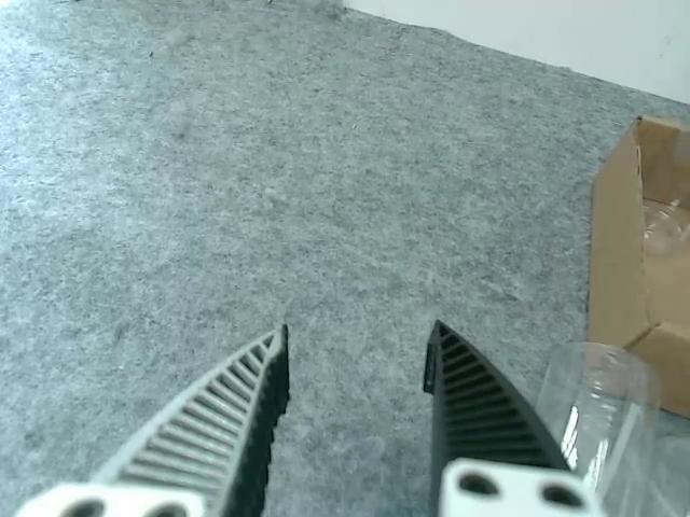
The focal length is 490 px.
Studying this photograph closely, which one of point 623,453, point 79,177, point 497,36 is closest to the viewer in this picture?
point 623,453

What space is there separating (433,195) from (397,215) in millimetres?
33

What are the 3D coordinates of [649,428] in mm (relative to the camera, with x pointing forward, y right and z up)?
(205, 129, -68)

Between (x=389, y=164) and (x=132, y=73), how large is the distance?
0.187m

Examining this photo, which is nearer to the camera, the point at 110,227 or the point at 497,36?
the point at 110,227

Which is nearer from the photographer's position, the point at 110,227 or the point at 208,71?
the point at 110,227

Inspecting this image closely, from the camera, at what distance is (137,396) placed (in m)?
0.210

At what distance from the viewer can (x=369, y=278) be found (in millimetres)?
251

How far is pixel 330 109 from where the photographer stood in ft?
1.105

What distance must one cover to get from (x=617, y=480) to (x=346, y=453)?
0.351ft

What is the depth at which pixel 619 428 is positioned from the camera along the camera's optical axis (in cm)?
19.9

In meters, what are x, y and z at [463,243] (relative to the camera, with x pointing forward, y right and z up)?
(0.276, 0.067, 0.013)

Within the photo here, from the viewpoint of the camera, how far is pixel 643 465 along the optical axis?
197 mm

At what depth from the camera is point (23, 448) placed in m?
0.195

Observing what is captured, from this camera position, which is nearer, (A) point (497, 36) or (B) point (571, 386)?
(B) point (571, 386)

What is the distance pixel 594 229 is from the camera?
30.9cm

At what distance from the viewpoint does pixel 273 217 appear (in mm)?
270

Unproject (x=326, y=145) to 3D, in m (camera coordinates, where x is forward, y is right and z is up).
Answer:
(0.312, -0.012, 0.078)

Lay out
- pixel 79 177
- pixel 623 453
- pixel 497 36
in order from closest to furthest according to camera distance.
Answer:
pixel 623 453
pixel 79 177
pixel 497 36

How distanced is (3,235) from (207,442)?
225mm

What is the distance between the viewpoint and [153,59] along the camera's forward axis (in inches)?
13.63

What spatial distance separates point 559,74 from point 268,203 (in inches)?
11.15

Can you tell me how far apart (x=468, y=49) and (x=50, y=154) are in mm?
322
